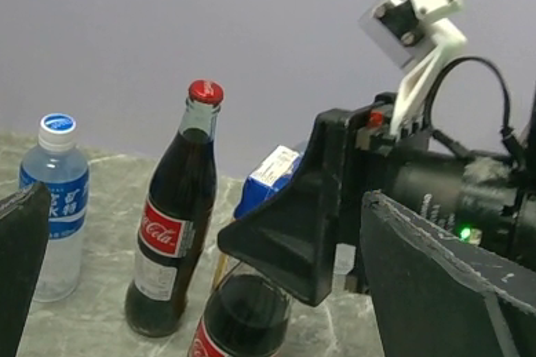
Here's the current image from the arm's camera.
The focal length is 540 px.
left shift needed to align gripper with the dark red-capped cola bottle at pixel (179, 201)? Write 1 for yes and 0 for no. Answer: 1
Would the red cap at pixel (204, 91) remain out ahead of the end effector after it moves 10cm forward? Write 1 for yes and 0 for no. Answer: 1
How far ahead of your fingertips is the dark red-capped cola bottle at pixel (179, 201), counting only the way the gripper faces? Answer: It's 6.5in.
